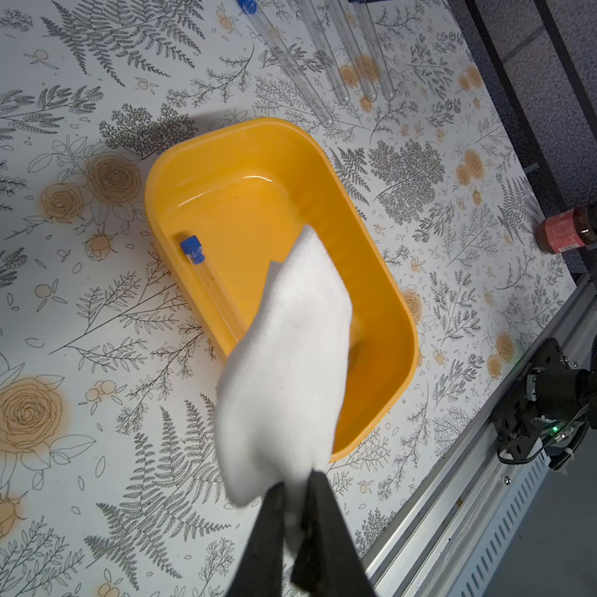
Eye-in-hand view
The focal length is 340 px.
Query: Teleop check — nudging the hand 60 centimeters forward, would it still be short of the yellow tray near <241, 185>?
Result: no
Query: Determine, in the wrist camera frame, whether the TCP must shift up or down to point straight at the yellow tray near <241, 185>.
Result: up
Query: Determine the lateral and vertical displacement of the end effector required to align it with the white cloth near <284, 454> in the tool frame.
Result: 0.3 centimeters to the left / 1.3 centimeters up
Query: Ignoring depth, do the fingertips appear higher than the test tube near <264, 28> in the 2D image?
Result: no
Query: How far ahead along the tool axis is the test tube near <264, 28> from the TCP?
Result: 40.3 centimeters
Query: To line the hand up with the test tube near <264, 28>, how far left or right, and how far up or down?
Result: 3.3 centimeters to the left / 17.0 centimeters up
